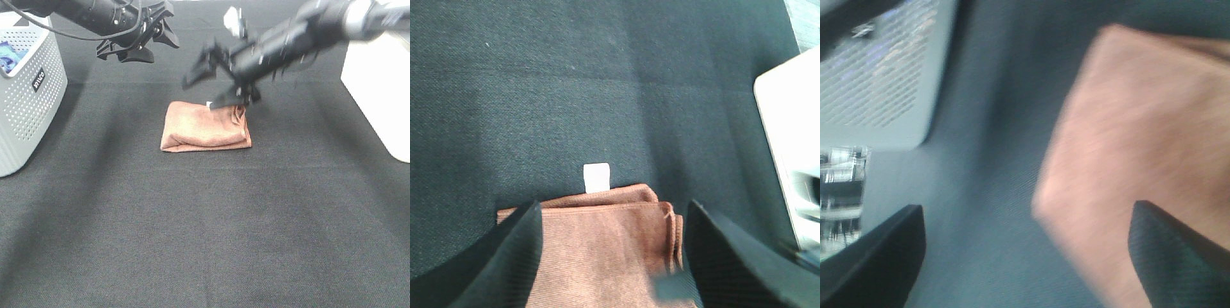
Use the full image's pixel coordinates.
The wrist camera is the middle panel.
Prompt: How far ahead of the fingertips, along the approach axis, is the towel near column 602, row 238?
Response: 131 mm

